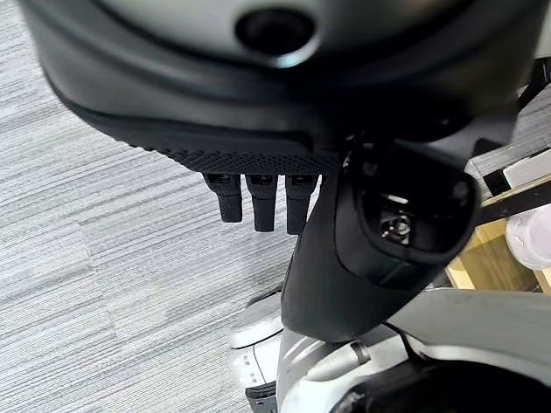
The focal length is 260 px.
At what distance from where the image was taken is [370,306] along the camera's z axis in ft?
0.23

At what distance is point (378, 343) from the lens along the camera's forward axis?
0.08 m

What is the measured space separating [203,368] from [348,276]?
1.902 ft

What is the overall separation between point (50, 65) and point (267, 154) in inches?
1.79

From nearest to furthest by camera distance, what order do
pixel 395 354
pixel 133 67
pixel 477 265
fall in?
pixel 133 67, pixel 395 354, pixel 477 265

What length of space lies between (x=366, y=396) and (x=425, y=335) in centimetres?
3.0

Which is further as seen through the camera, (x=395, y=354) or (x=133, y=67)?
(x=395, y=354)

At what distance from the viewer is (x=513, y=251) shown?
1.137ft

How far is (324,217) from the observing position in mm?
67

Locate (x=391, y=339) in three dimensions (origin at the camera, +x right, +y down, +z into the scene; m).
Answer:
(0.034, 0.039, 0.075)

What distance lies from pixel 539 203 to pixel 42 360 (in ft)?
2.79

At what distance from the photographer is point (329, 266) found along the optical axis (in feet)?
0.22

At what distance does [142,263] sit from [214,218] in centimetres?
17.0

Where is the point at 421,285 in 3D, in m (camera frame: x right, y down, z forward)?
(0.034, 0.018, 0.059)

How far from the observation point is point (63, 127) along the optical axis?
599 mm

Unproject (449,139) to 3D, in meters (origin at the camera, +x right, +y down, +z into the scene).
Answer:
(0.035, -0.014, 0.053)

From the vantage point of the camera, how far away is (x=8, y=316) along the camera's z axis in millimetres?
528

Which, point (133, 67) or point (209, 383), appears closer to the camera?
point (133, 67)

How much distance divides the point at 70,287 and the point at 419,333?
26.08 inches

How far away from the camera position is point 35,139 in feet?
1.93

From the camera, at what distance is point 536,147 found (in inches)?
26.00

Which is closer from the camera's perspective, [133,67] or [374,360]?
[133,67]

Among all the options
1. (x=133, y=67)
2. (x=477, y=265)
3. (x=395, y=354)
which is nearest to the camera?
(x=133, y=67)
